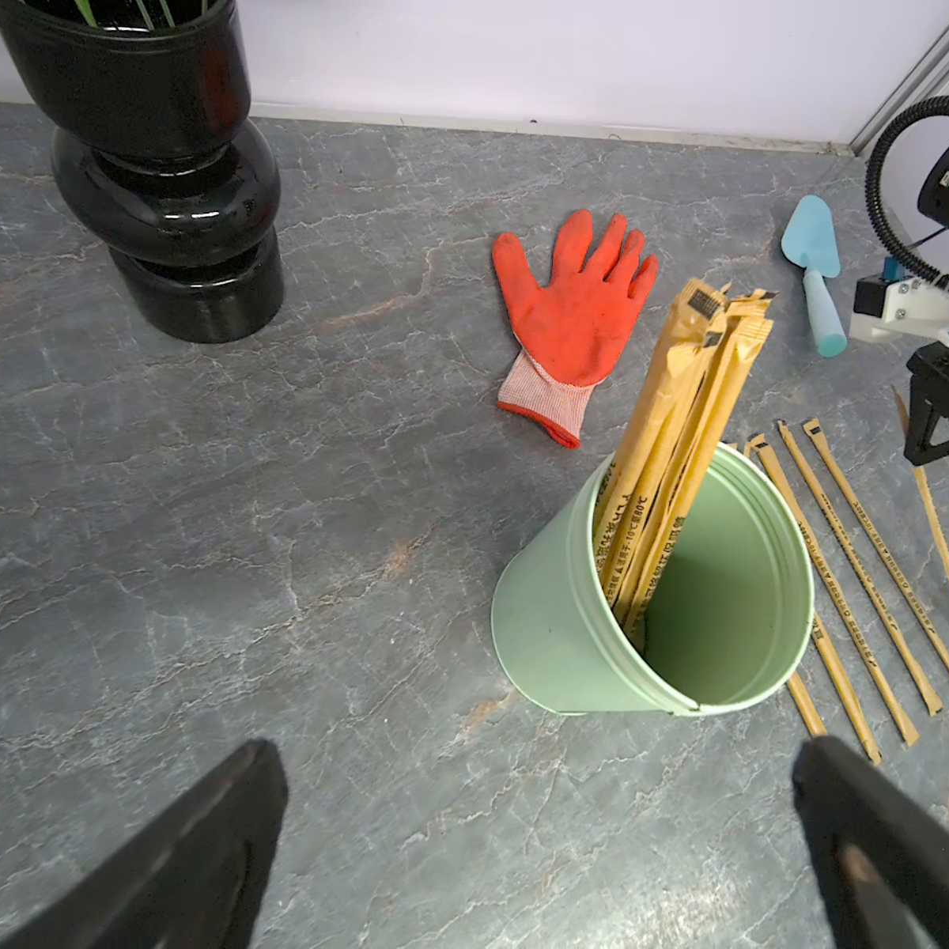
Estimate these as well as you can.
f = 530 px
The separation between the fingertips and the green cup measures 7.8 in.
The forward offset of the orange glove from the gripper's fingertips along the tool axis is 14.8 in.
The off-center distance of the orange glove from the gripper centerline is 1.4 in right.
